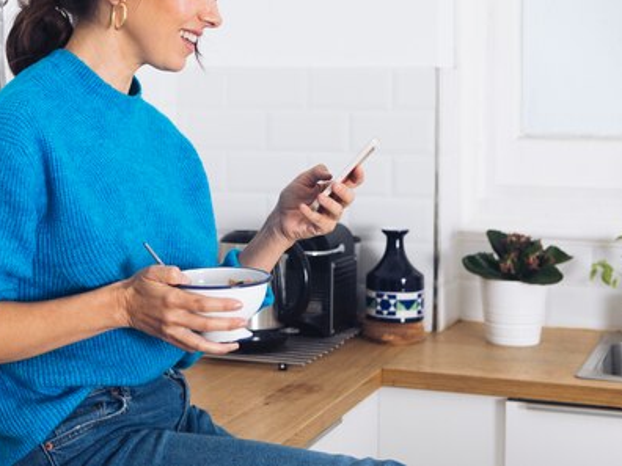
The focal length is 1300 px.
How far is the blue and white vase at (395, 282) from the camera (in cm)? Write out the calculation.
Edge pixels: (393, 228), (395, 323)
Actual size ≈ 21.6 cm
Size in pixels = √((395 − 393)² + (323 − 228)²) = 95 px
Distance from the camera = focal length × actual size ÷ size in pixels = 1300 × 21.6 ÷ 95 = 295.6 cm
